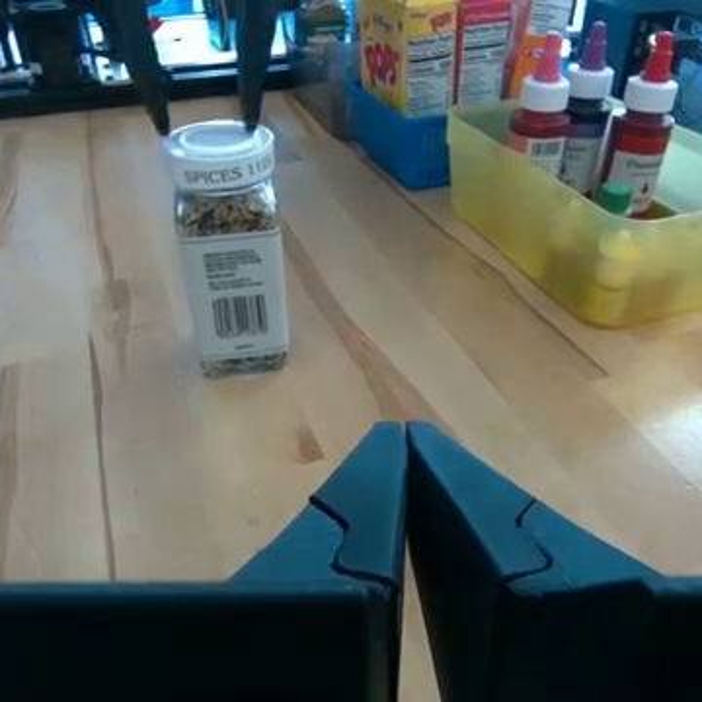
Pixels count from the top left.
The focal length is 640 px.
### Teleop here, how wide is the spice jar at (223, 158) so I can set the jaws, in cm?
Roughly 4 cm.

